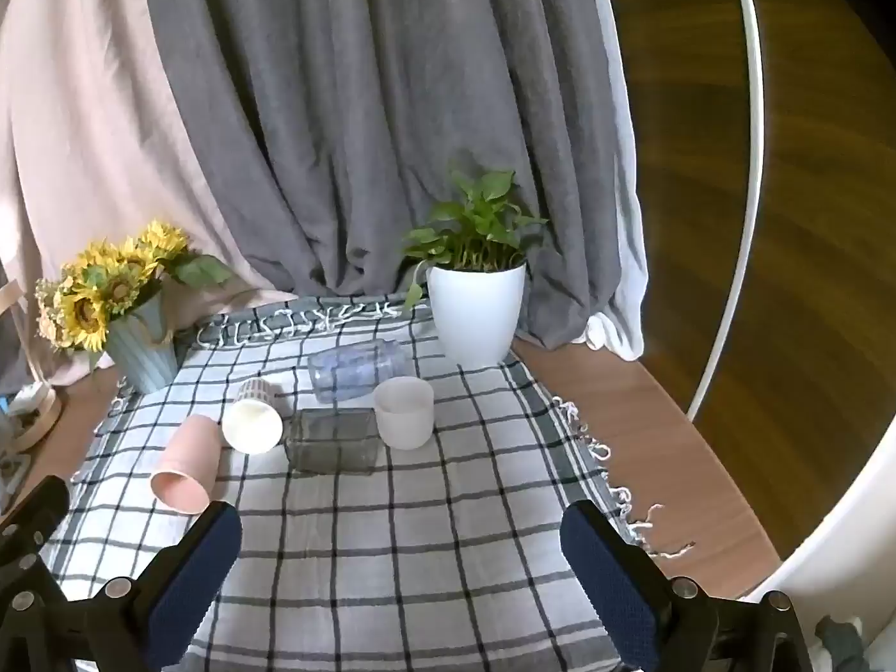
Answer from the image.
- Would sliding the white potted plant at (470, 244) a little leftward in the image bring it nearer to the pink cup at (189, 493)?
[A] yes
[B] no
- [A]
- If x-coordinates increased from the right edge toward the left edge, would the white cup at (402, 400) have a lower x-coordinate than the pink cup at (189, 493)?
[A] yes
[B] no
- [A]
- Which side of the photo, top or bottom, should a crop start from so that the pink cup at (189, 493) disappears before the white potted plant?
[A] bottom
[B] top
- [A]
